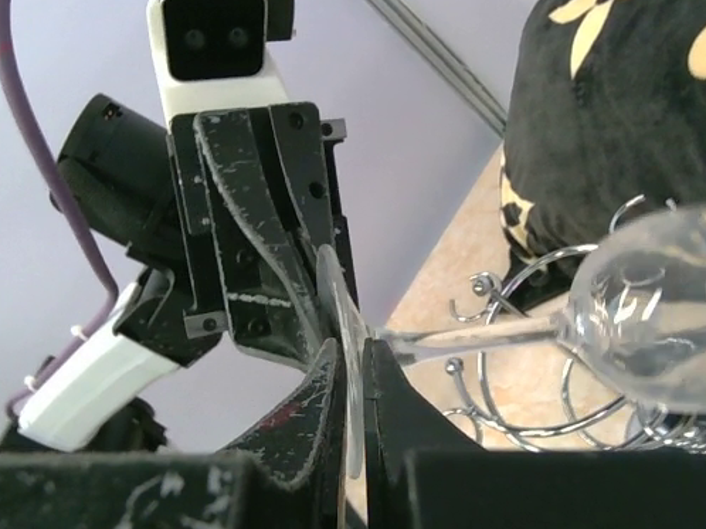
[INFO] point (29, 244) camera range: 79.0 cm.
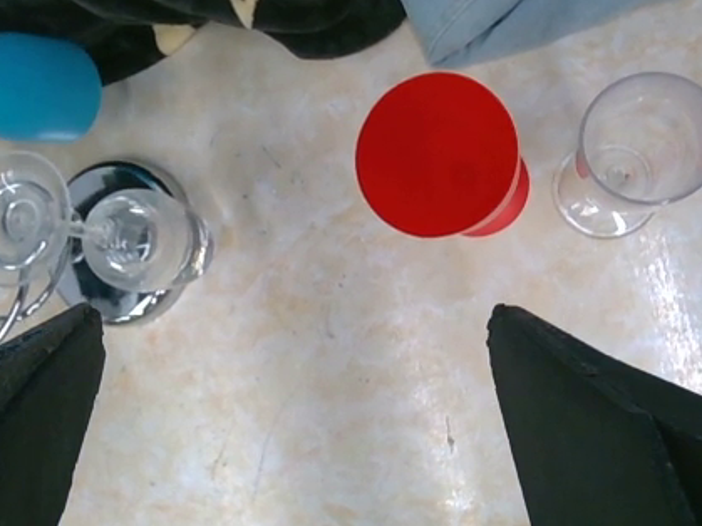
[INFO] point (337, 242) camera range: 52.0 cm.
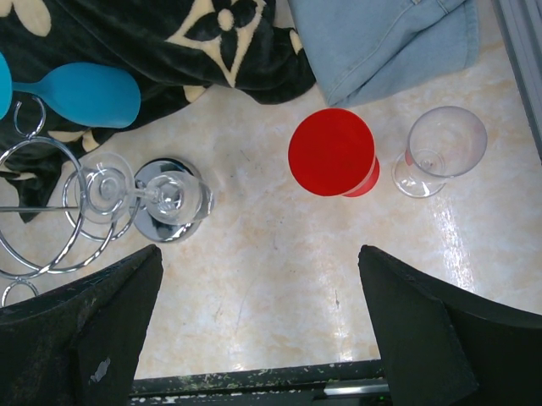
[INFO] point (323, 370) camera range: 48.5 cm.
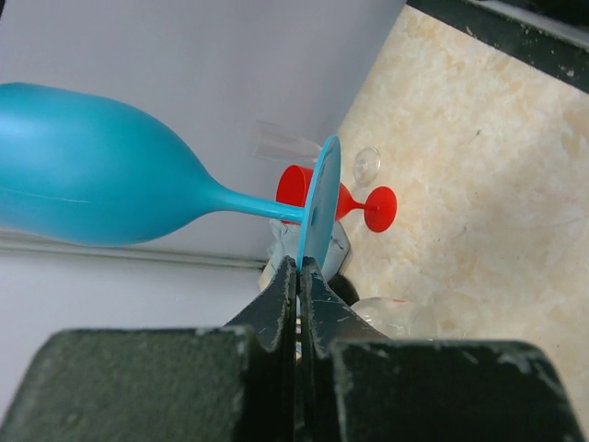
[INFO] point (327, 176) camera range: 15.7 cm.
